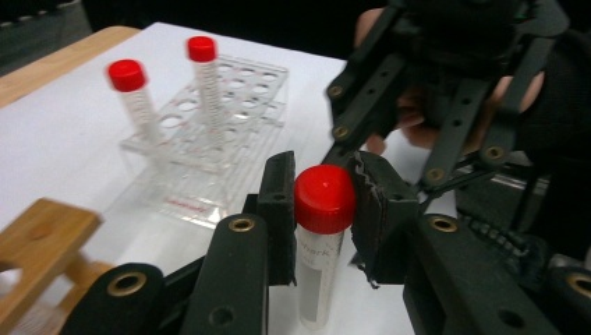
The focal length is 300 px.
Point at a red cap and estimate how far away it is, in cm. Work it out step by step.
Position in the image: (126, 71)
Opposite edges: (112, 80), (142, 70)
Size in pixels = sqrt((142 - 112)**2 + (80 - 70)**2) = 32 px
Physical size ~ 1.8 cm
Distance = focal length * physical size / size in pixels = 300 * 1.8 / 32 = 16.9 cm
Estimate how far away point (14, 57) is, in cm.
158.3
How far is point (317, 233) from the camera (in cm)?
8.6
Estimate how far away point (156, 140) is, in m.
0.216
